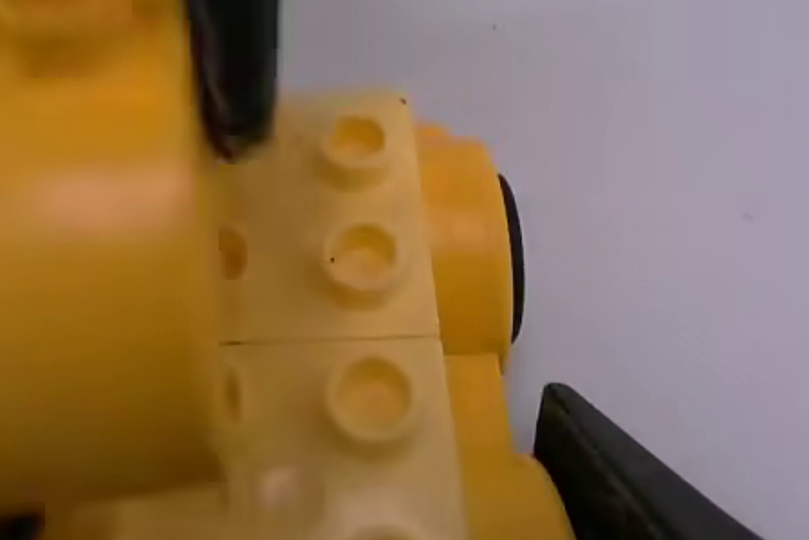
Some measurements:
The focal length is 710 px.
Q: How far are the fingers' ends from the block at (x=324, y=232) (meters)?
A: 0.034 meters away.
